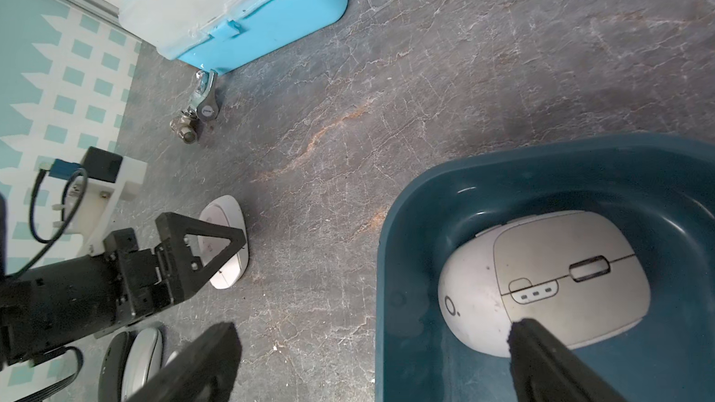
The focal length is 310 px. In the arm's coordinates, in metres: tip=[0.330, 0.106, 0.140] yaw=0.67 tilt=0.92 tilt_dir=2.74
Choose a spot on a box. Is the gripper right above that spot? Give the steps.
Box: at (700, 172)
Spot straight below the gripper: (465, 316)
Gap right in the image ≈ 0.102 m
Gap up in the image ≈ 0.056 m
Image right, in the arm's axes = (cos(yaw), sin(yaw)) = (cos(0.67), sin(0.67)) = (0.784, 0.621)
Image up, in the arm's axes = (-sin(yaw), cos(yaw)) = (-0.621, 0.784)
Move = gap right · image right + gap up · image up = 0.102 · (0.784, 0.621) + 0.056 · (-0.621, 0.784) = (0.045, 0.107) m
Goal = tip + move = (0.330, 0.106) + (0.045, 0.107) = (0.375, 0.213) m
Distance to move = √(0.045² + 0.107²) = 0.116 m
Lined up (within 0.02 m)? 0.116 ≥ 0.02, so no
